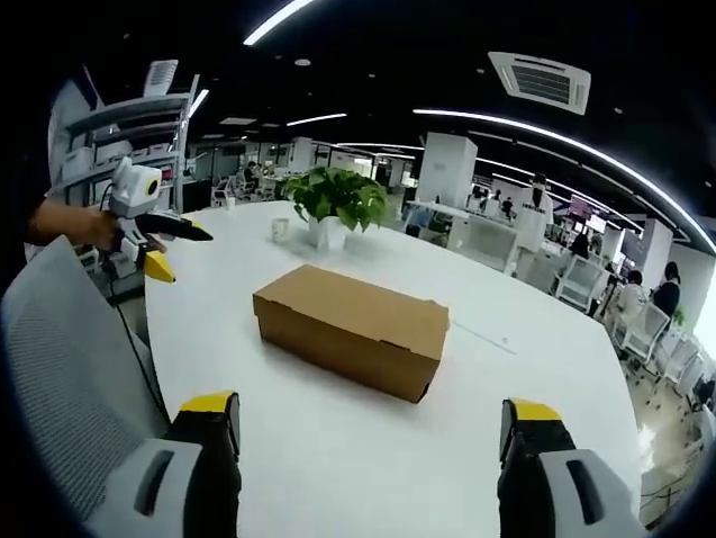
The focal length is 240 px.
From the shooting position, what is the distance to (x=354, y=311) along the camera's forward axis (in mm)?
348

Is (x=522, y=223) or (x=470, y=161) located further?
(x=470, y=161)

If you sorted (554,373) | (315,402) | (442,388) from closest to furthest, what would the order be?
1. (315,402)
2. (442,388)
3. (554,373)

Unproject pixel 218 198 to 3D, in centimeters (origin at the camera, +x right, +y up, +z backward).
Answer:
(-303.0, 158.5, -438.5)

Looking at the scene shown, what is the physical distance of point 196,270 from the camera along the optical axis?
0.59 m

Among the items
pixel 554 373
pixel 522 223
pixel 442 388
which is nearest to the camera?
pixel 442 388

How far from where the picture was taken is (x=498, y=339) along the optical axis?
470mm

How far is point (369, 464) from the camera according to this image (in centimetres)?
20.6

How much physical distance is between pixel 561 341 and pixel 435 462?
561mm

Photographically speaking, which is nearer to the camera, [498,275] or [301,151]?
[498,275]

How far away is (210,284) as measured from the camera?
1.744ft

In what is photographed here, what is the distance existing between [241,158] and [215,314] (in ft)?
23.79

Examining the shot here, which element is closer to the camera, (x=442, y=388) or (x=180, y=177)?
(x=442, y=388)

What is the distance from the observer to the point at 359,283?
0.44 metres

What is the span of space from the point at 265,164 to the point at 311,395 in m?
7.14

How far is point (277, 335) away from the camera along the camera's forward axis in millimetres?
369

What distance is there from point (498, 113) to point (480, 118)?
0.41 meters

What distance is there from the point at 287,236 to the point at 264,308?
640 mm

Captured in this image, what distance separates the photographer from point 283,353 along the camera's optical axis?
1.191 feet

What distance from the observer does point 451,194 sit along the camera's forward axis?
15.937 feet

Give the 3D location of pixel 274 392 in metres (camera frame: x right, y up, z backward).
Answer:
(-0.120, -0.171, -0.288)

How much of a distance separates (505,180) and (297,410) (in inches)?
276.11

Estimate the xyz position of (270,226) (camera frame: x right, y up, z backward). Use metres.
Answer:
(-0.424, 0.209, -1.086)
